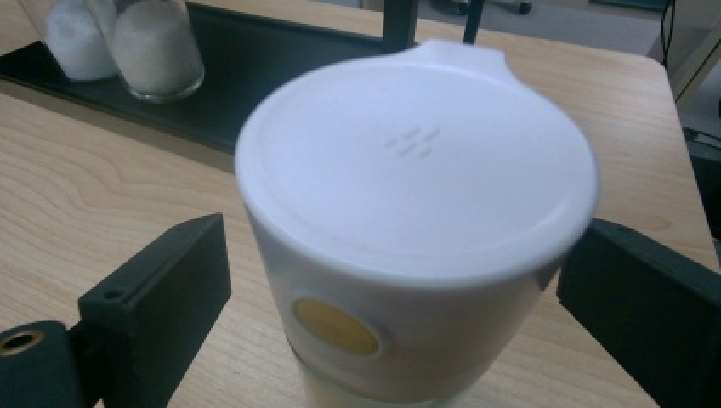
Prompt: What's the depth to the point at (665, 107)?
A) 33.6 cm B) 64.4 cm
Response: A)

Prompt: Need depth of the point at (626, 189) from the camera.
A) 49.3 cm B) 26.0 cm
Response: B)

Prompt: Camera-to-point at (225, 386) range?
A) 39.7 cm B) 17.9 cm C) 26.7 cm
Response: B)

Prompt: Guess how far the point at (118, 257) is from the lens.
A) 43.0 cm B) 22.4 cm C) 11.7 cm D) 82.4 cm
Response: B)

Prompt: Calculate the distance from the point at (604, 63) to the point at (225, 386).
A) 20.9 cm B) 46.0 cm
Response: B)

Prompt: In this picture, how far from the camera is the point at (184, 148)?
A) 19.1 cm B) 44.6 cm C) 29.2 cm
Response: C)

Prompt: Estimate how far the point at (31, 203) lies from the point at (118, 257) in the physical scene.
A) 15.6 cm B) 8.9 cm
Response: B)

